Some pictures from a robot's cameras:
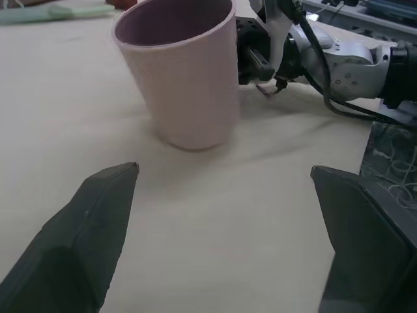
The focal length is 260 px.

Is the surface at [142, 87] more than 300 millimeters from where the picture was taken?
nope

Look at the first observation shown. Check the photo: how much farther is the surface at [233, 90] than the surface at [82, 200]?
149 millimeters

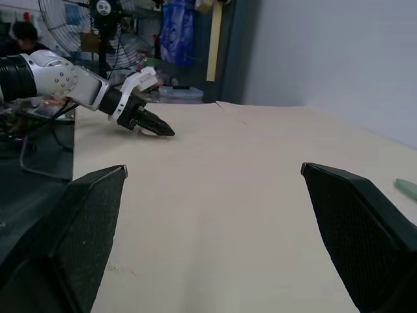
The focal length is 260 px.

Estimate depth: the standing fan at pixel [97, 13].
845 millimeters

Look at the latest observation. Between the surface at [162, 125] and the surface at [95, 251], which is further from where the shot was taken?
the surface at [162, 125]

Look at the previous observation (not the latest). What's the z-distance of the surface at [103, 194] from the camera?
68 millimeters

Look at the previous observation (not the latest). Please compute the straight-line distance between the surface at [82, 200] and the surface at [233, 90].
172 millimeters

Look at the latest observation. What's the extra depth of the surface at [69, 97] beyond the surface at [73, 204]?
351 millimeters

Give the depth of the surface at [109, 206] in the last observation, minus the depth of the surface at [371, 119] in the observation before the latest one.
-232 millimeters

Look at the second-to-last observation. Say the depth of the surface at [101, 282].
68 millimeters

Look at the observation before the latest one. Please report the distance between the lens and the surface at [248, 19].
250 millimeters

